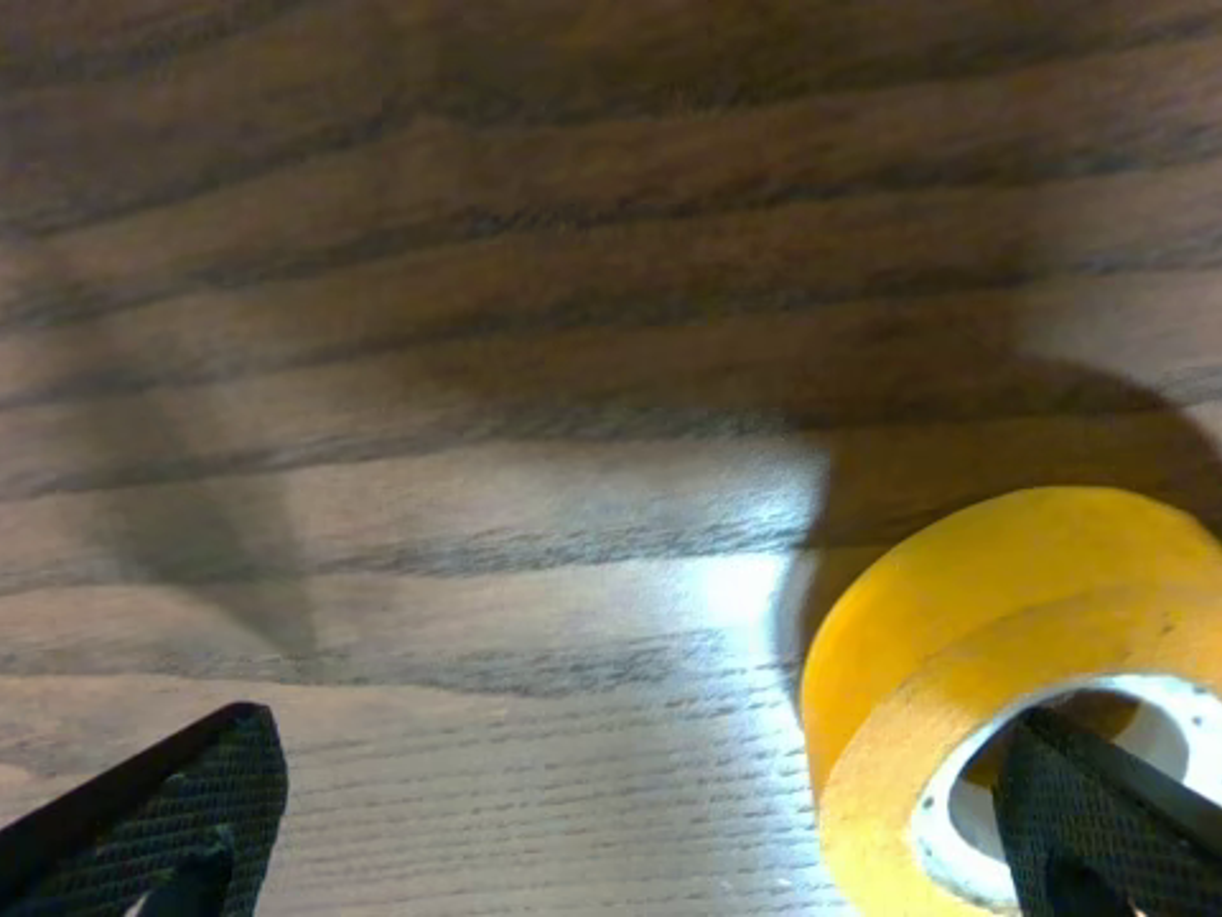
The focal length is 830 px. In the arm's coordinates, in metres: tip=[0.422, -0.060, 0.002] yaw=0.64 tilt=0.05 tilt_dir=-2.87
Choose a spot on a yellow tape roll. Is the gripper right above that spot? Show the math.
Yellow tape roll: pixel (1065, 594)
Where the gripper would land: (628, 687)
Error right in the image ≈ 0.040 m
Error up in the image ≈ 0.027 m
Image right, in the arm's axes = (cos(yaw), sin(yaw)) = (cos(0.64), sin(0.64)) = (0.802, 0.597)
Image up, in the arm's axes = (-sin(yaw), cos(yaw)) = (-0.597, 0.802)
Move = error right · image right + error up · image up = 0.040 · (0.802, 0.597) + 0.027 · (-0.597, 0.802) = (0.016, 0.046) m
New position = tip + move = (0.422, -0.060) + (0.016, 0.046) = (0.438, -0.014) m
Length of the move = √(0.016² + 0.046²) = 0.049 m
Lined up (within 0.02 m)? 0.049 ≥ 0.02, so no
